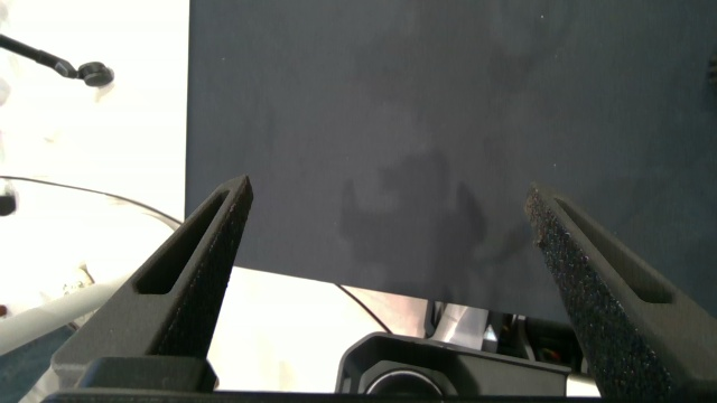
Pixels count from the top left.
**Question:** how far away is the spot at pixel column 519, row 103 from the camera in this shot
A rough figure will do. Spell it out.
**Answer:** three hundred eight millimetres

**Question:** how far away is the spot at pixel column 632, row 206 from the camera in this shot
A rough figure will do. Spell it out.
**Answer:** three hundred five millimetres

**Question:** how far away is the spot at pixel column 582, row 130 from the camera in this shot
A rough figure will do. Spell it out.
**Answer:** three hundred three millimetres

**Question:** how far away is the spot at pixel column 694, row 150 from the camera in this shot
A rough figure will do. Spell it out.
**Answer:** two hundred ninety-one millimetres

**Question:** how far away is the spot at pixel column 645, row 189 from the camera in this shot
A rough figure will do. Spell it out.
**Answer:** three hundred one millimetres

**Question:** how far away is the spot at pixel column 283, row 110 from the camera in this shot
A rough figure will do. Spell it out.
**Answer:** three hundred forty-four millimetres

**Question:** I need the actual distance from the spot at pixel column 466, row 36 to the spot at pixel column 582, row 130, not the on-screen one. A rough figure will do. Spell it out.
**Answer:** one hundred twenty-five millimetres

